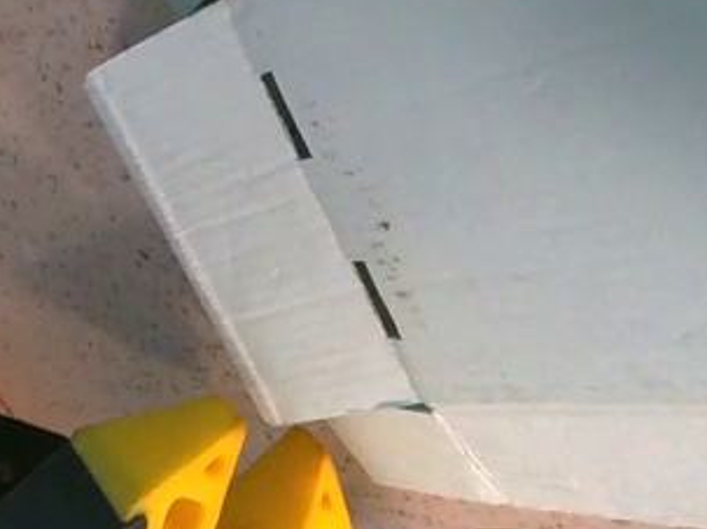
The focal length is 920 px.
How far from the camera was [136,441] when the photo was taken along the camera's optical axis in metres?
0.208

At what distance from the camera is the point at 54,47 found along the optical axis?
26.3 centimetres

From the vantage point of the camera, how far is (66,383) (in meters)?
0.358

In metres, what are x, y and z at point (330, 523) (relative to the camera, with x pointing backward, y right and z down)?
(-0.235, -0.007, 0.066)

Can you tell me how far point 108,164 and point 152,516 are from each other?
0.394 feet

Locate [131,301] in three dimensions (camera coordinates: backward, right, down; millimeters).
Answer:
(-299, -74, 12)

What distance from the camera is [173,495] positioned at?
0.197 metres

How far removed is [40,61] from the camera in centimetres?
27.0

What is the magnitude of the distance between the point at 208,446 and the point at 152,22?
109 mm

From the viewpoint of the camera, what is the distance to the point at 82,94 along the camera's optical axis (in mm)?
264

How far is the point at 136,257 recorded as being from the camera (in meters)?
0.285

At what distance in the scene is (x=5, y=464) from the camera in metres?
0.274

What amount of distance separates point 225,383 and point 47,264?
0.090m

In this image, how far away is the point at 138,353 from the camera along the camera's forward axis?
1.024 ft

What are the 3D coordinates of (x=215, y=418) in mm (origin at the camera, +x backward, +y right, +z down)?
(-215, -33, 36)

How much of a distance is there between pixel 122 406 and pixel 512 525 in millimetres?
163
